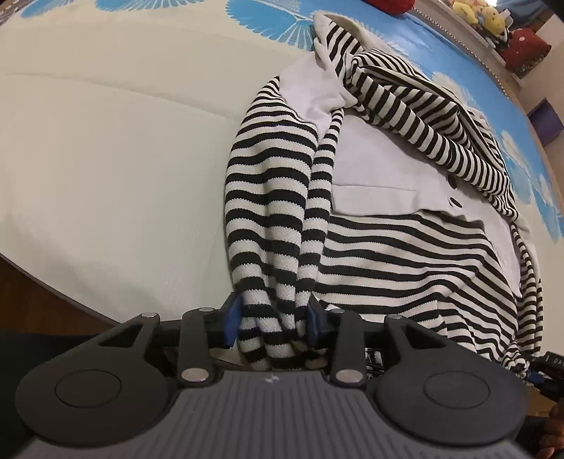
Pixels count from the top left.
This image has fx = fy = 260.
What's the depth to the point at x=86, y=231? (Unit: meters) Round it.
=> About 0.15 m.
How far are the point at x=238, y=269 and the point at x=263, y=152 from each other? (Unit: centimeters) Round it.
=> It comes to 8 cm.
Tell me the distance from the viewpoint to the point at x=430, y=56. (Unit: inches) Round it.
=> Close to 20 in.
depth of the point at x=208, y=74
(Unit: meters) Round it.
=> 0.24 m, roughly.
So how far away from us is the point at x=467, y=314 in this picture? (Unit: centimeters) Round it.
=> Estimated at 22 cm.
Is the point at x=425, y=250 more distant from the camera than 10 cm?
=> yes
